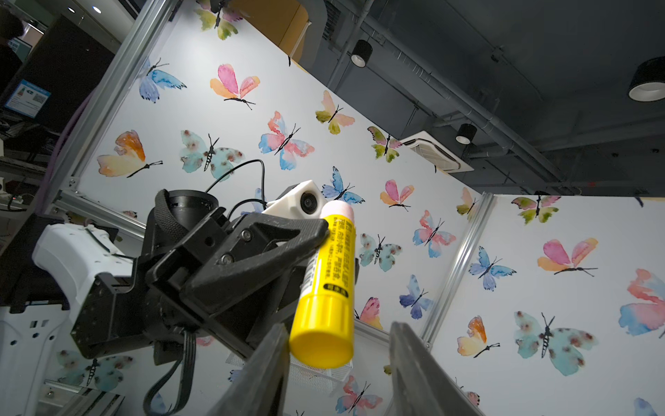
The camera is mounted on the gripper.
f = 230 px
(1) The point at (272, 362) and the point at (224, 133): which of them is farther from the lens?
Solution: the point at (224, 133)
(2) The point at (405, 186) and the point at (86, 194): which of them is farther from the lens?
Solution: the point at (405, 186)
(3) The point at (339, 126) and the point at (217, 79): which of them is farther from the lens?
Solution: the point at (339, 126)
